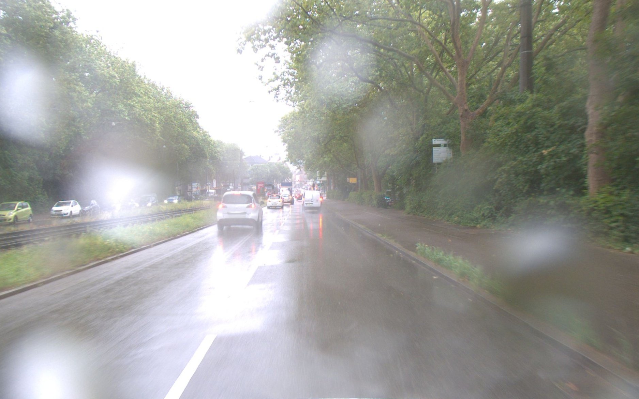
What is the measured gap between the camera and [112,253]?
1348 cm

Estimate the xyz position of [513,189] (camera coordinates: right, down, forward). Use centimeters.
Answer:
(666, -33, 1881)

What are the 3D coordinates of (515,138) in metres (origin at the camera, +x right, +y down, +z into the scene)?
(6.03, -1.79, 16.84)

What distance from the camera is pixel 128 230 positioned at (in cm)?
1733

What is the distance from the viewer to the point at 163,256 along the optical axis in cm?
1395

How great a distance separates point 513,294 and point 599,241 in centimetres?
681

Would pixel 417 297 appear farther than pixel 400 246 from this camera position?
No

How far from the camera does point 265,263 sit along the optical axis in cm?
1221

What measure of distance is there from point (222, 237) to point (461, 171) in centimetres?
1039

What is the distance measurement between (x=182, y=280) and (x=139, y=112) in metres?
54.1

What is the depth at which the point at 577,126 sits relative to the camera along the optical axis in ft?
51.3

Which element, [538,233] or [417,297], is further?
[538,233]

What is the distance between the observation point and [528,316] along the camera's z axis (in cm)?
655

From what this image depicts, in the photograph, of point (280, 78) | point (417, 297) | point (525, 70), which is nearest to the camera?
point (417, 297)

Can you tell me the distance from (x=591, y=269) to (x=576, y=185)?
5650mm

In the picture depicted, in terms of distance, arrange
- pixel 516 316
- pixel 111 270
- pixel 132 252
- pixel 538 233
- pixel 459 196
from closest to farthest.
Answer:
pixel 516 316, pixel 111 270, pixel 132 252, pixel 538 233, pixel 459 196

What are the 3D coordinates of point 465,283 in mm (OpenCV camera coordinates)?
(2430, 1332, 9138)

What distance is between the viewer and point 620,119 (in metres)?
12.1

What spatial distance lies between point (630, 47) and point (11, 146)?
5346 cm

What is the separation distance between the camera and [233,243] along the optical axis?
23.2m

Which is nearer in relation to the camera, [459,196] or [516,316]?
[516,316]

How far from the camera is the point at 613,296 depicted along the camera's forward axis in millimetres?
7239

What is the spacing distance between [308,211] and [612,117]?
35.9m
